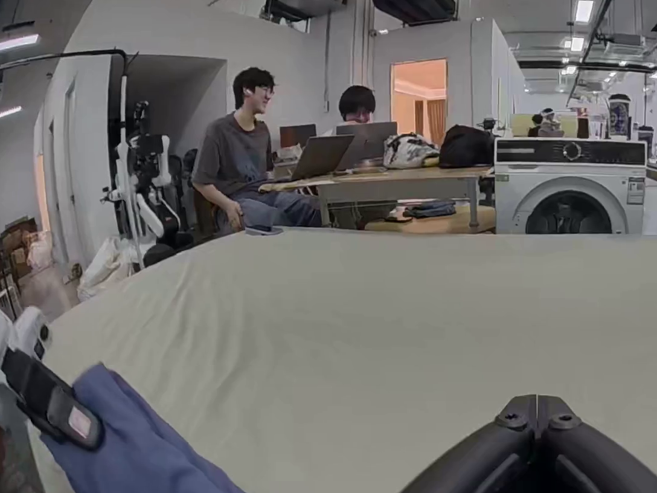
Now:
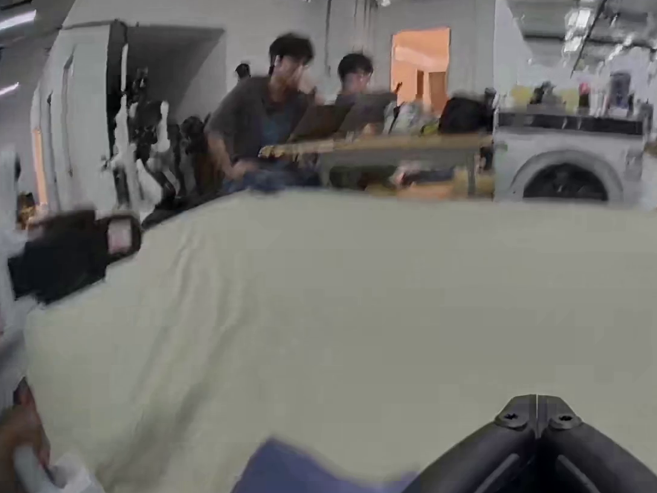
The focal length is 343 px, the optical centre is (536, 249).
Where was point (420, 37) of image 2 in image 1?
[418, 68]
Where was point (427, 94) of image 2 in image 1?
[427, 125]
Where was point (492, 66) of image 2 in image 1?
[490, 95]
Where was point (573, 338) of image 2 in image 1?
[584, 377]
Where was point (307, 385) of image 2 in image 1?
[310, 433]
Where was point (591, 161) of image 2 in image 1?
[593, 189]
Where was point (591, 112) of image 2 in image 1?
[591, 138]
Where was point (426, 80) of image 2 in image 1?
[425, 111]
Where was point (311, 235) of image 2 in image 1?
[312, 273]
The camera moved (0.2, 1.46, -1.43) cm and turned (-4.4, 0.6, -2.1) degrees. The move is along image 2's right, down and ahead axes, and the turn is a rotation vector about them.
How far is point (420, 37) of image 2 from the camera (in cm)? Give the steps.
In image 1: (418, 68)
Lens distortion: too large to triangulate
Depth by eye: about 543.4 cm
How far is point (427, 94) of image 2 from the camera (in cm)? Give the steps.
In image 1: (427, 125)
Lens distortion: too large to triangulate
Depth by eye: about 604.2 cm
